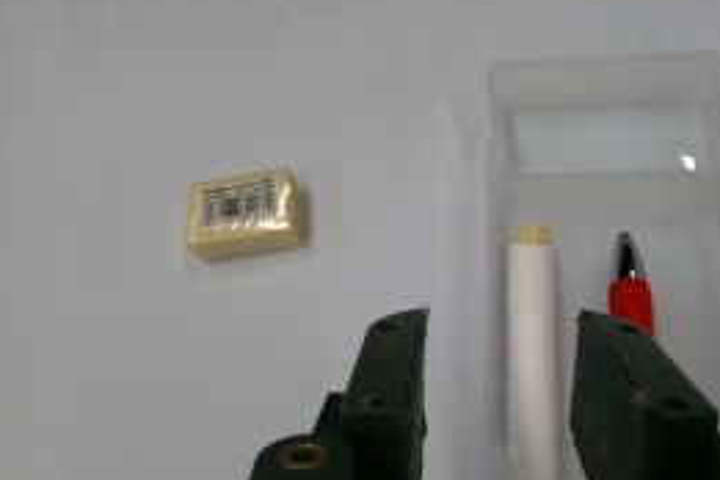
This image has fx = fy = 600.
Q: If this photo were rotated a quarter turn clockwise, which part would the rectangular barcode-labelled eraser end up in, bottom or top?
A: top
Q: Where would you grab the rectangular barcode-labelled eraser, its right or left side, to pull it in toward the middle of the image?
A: right
